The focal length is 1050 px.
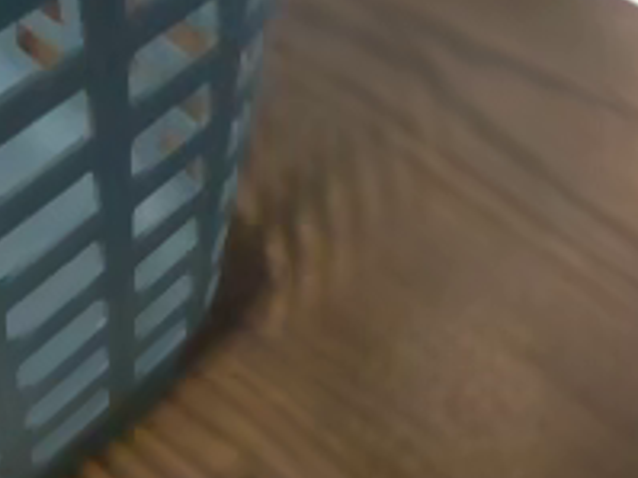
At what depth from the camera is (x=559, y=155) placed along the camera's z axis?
42.7cm

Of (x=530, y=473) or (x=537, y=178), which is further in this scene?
(x=537, y=178)

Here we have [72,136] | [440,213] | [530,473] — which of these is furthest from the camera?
[440,213]

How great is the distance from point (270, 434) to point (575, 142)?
0.614 feet

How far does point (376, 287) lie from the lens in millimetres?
378

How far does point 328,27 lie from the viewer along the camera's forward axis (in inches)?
18.44

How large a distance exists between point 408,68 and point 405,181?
0.07 m

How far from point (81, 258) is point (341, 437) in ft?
0.47

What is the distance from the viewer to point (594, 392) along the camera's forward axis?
35.5 centimetres

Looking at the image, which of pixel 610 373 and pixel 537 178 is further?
pixel 537 178

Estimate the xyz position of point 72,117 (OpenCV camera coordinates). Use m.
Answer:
(-0.043, -0.021, 0.187)

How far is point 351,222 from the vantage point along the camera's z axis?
396 millimetres

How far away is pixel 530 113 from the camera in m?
0.44

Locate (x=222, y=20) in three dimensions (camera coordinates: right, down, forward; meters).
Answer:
(-0.019, -0.043, 0.210)

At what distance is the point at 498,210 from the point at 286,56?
4.63 inches

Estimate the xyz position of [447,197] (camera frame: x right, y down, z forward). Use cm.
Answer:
(5.0, -1.6, 40.8)

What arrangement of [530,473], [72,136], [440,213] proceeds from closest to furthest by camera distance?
[72,136], [530,473], [440,213]

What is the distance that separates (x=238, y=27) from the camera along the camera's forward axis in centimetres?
21.6

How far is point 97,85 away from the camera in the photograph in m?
0.19

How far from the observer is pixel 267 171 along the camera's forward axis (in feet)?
1.35

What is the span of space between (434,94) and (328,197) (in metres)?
0.08

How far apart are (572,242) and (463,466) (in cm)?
10.9
